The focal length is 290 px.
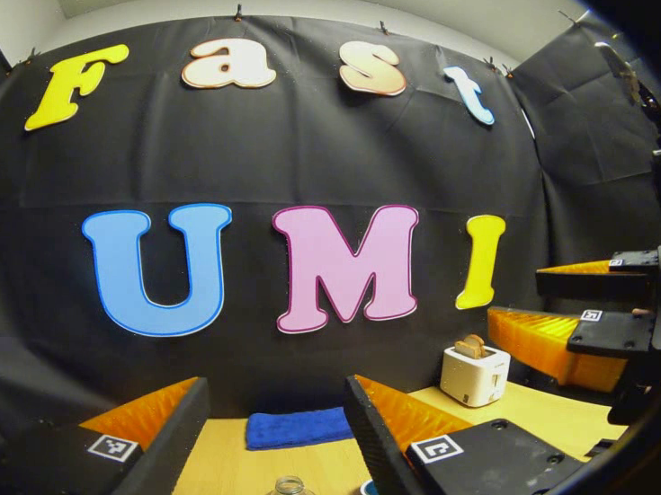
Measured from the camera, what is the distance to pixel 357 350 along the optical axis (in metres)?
0.644

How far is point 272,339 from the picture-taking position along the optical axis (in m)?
0.568

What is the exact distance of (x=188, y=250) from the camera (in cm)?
50.6

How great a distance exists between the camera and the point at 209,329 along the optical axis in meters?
0.526

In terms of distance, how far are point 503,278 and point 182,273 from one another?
2.905ft

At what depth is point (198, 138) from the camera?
53.1cm

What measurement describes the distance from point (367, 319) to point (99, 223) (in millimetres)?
635

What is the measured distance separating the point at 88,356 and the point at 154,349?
18.5 cm

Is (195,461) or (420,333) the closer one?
(195,461)

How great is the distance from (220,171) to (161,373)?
1.726 feet

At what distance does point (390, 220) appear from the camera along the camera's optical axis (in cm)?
65.2

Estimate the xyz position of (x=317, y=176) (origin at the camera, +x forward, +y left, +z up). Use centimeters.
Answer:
(60.5, 2.5, 17.4)

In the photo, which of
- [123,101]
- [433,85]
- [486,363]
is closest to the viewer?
[123,101]

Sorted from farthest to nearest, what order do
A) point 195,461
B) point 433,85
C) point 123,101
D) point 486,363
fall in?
point 433,85, point 486,363, point 123,101, point 195,461

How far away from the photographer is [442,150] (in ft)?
2.341

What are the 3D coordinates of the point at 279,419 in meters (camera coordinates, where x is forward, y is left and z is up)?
(0.591, 0.103, -0.486)

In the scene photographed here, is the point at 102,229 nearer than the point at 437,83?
Yes

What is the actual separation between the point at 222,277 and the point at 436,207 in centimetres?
54.1

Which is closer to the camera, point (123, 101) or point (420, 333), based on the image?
point (123, 101)

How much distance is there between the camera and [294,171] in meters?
0.591

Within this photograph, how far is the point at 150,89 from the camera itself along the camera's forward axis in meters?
0.496

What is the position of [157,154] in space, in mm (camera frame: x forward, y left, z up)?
(500, 355, 229)

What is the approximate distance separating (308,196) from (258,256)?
177 mm
